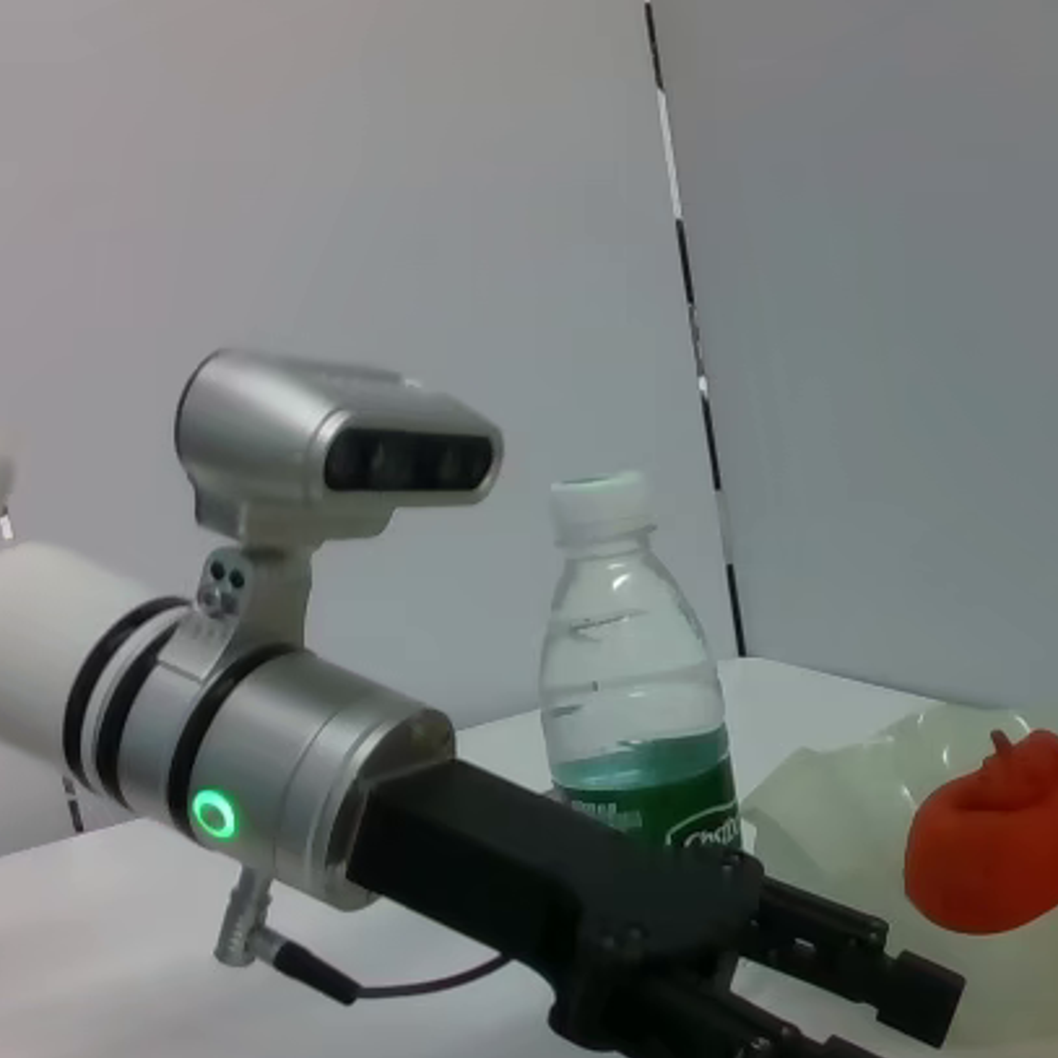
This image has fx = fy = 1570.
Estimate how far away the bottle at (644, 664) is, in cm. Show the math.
True size ~ 5.4 cm
Edges: (542, 677), (710, 656)
Size in the image = sqrt((710 - 542)**2 + (677 - 656)**2) = 169 px
Distance from the camera = focal length * true size / size in the image = 1570 * 5.4 / 169 = 50.2 cm
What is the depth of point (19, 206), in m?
0.803
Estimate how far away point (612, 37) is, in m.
0.929
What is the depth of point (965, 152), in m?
0.733
